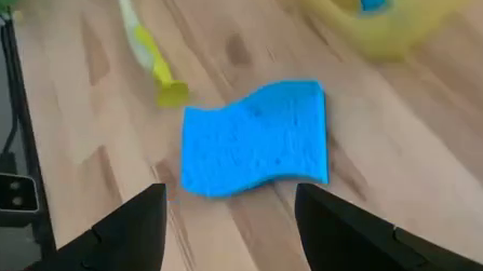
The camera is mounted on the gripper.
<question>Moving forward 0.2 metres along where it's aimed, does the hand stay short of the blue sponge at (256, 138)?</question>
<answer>nope</answer>
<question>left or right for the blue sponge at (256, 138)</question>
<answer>right</answer>
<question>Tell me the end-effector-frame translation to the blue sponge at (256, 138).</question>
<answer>right: 0.026 metres, down: 0.033 metres and forward: 0.133 metres</answer>
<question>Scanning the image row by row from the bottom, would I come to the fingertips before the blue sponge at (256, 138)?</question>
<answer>yep</answer>
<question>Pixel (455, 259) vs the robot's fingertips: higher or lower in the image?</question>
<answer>lower</answer>
